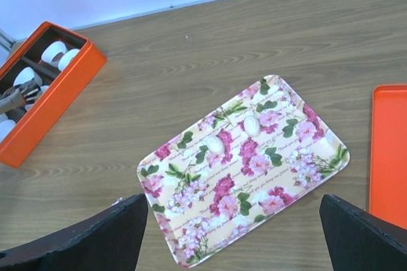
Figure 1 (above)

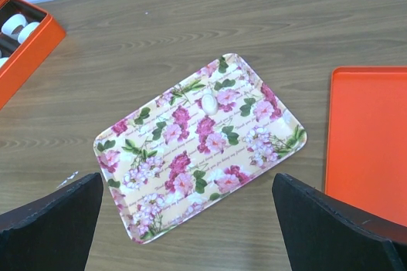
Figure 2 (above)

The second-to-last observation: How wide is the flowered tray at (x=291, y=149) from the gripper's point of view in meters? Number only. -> 0.298
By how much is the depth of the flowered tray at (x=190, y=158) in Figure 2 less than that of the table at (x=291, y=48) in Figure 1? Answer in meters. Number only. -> 0.080
